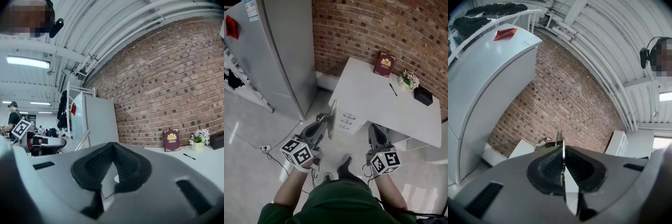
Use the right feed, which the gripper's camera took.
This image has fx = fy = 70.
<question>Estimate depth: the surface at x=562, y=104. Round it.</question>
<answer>Looks like 101 cm.</answer>
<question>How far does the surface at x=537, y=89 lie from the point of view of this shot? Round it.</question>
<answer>89 cm or so.</answer>
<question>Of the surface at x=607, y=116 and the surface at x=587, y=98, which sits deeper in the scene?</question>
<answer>the surface at x=607, y=116</answer>
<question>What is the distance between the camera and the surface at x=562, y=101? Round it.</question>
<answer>102 cm, roughly.</answer>
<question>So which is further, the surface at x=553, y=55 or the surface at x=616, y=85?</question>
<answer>The surface at x=616, y=85, I'd say.</answer>
